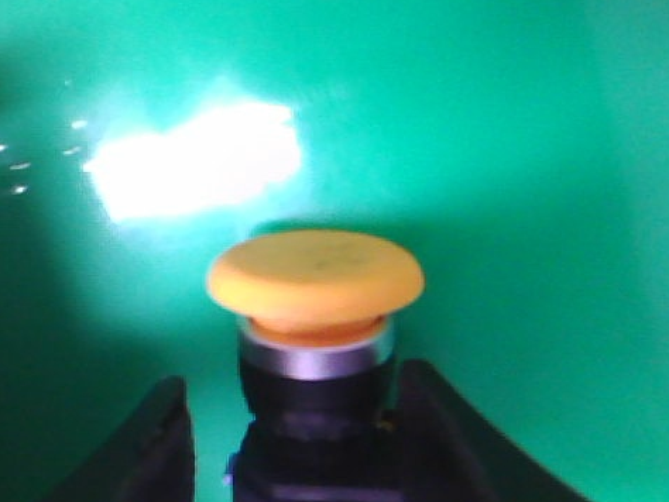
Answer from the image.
Q: whats closer to the camera pixel (446, 443) or pixel (537, 76)
A: pixel (446, 443)
Q: Tell me how far into the scene pixel (621, 457) sits, measured from the camera. Answer in m. Leave out the unit.
A: 0.145
Q: If you stretched a string from pixel (621, 457) straight to pixel (20, 127), how long would it be in m? Leave out the unit.
A: 0.134
Q: How far away from the viewer does pixel (614, 20) sit in m? Leave out the unit.
A: 0.127
Q: Any idea how far pixel (378, 165) is from pixel (446, 443) in m? Leave out the unit.
A: 0.059
Q: Pixel (20, 127) is how far from the camera in m? Leave out the unit.
A: 0.128
Q: Say the depth of pixel (295, 85). Answer in m. Leave out the unit.
A: 0.129
Q: I'd like the distance from the camera to pixel (378, 165). Answer in m. Leave out the unit.
A: 0.132
